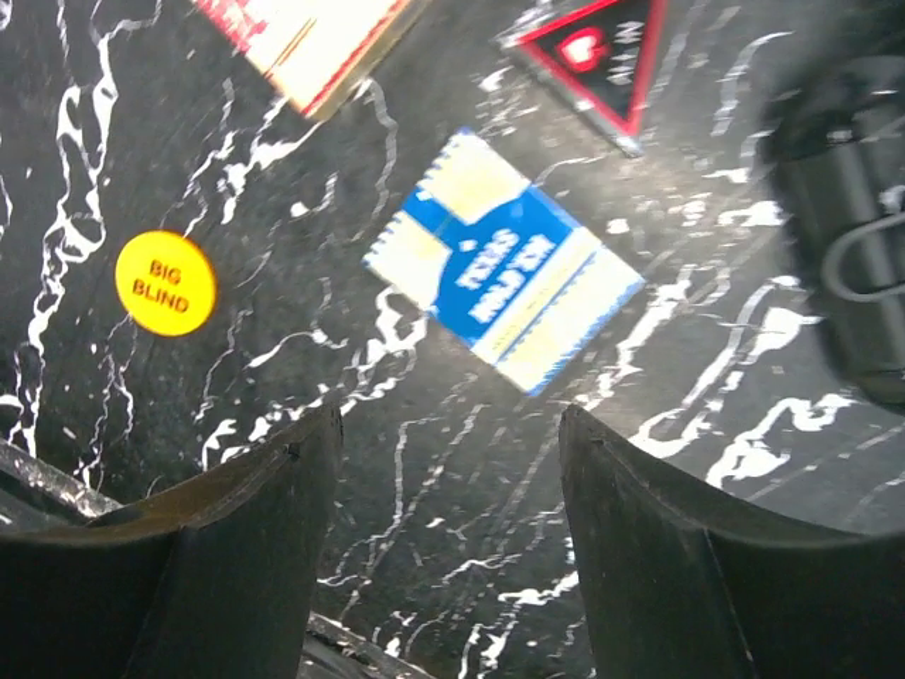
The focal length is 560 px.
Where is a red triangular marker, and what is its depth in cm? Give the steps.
Position in the image: (596, 55)
Edge pixels: (516, 54), (650, 78)
Apparent size = sqrt((650 - 516)^2 + (78 - 54)^2) = 136 px
Real size: about 5.1 cm
Depth = focal length * real size / apparent size = 560 * 5.1 / 136 = 21.0 cm
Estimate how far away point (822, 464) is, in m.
0.244
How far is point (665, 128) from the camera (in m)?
0.214
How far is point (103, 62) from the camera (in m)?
0.236
